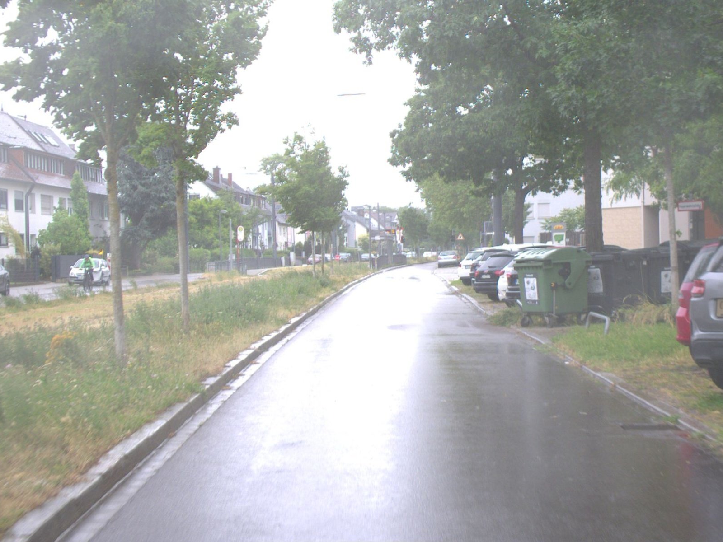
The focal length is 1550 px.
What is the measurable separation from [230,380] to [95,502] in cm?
757

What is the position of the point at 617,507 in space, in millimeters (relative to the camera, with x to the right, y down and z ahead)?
(1490, 1373, 9027)

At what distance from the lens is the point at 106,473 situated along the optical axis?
9.73 meters

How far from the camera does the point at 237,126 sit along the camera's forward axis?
920 inches

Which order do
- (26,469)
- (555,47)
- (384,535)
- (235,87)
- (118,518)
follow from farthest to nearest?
(555,47), (235,87), (26,469), (118,518), (384,535)

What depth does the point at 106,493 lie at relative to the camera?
934cm

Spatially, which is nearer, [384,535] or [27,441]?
[384,535]

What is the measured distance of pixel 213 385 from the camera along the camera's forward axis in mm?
15323

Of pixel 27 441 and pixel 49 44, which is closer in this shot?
pixel 27 441

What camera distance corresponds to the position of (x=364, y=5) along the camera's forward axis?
30885 millimetres

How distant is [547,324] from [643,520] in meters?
20.2

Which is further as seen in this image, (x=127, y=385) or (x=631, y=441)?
(x=127, y=385)

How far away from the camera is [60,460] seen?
9974 mm

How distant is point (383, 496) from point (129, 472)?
5.72 feet

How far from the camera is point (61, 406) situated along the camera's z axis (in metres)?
11.3

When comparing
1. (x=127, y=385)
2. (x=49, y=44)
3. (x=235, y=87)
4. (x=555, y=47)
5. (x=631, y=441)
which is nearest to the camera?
(x=631, y=441)

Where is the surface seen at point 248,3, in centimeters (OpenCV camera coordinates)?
(-174, -410, 2387)

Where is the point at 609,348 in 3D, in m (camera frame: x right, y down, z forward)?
(3.26, 1.02, 20.32)

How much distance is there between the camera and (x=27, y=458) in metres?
9.92

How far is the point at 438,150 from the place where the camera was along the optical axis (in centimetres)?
5623

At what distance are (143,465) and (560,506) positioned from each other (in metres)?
2.95

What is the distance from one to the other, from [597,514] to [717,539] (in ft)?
2.97

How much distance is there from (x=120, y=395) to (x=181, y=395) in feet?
2.79
